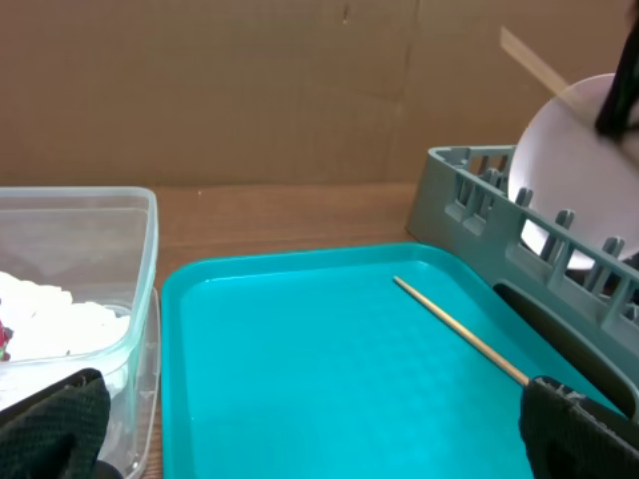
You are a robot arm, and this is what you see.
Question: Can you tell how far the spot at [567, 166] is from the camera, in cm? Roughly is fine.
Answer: That's 45 centimeters.

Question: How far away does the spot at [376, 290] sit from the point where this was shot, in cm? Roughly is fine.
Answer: Depth: 42 centimeters.

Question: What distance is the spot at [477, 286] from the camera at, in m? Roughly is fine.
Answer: It's roughly 0.42 meters from the lens.

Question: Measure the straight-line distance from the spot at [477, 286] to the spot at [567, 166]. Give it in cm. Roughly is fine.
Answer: Roughly 16 centimeters in a straight line.

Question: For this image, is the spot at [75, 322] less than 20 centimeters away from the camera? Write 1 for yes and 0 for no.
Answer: 0

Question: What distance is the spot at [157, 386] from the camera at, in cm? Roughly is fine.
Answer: Around 29 centimeters.

